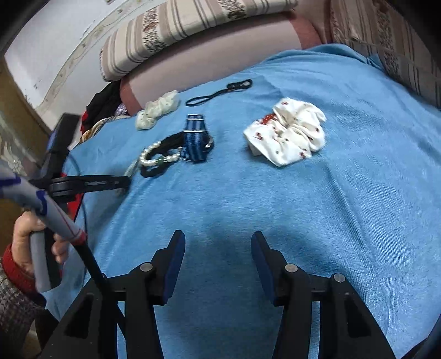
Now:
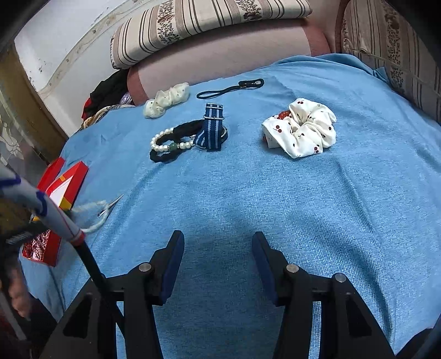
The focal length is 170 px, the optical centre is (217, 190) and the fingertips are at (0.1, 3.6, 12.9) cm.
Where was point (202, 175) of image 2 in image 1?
[187, 190]
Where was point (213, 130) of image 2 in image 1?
[194, 143]
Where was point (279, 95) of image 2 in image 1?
[268, 96]
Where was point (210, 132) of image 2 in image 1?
[192, 145]
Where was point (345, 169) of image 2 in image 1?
[335, 175]
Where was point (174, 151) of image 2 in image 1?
[161, 165]
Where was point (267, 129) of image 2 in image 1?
[248, 137]
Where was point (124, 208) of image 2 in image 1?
[117, 226]
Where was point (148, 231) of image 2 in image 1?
[139, 247]
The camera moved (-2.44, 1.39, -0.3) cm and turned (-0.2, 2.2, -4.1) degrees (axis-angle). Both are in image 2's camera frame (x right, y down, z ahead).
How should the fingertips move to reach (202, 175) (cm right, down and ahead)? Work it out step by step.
Same point in image 1: (187, 190)
Lens distortion: small
With the camera's turn undone = (187, 190) rotated by (0.2, -2.2, 4.1) degrees = (180, 187)
Parallax in x = 180 - 202 = -22 px
Pixels from centre = 180 - 217 = -37 px
Depth = (focal length * move right - pixels from centre * move ahead) / parallax = (170 * (-2.44) - (-37) * (-0.3)) / (-22) = (-414.8 - 11.1) / (-22) = -425.9 / (-22) = 19.4 cm
Right of the camera = (x - centre x) * depth / focal length = (202 - 217) * 19.4 / 170 = -1.7 cm
Down from the camera = (y - centre y) * depth / focal length = (175 - 190) * 19.4 / 170 = -1.7 cm
Offset = (right, down, depth) - fingertips = (-1.7, -1.7, 19.4) - (0.1, 3.6, 12.9) = (-1.8, -5.3, 6.5) cm
Between the fingers? no
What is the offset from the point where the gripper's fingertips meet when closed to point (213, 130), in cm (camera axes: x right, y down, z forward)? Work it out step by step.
Same point in image 1: (194, 143)
Lens distortion: small
With the camera's turn undone = (194, 143) rotated by (0.2, -2.2, 4.1) degrees = (191, 140)
Parallax in x = 191 - 213 = -22 px
Pixels from centre = 191 - 217 = -26 px
Depth = (focal length * move right - pixels from centre * move ahead) / parallax = (170 * (-2.44) - (-26) * (-0.3)) / (-22) = (-414.8 - 7.8) / (-22) = -422.6 / (-22) = 19.2 cm
Right of the camera ≈ -0.5 cm
Down from the camera ≈ -7.1 cm
Offset = (right, down, depth) - fingertips = (-0.5, -7.1, 19.2) - (0.1, 3.6, 12.9) = (-0.6, -10.7, 6.3) cm
Between the fingers? no
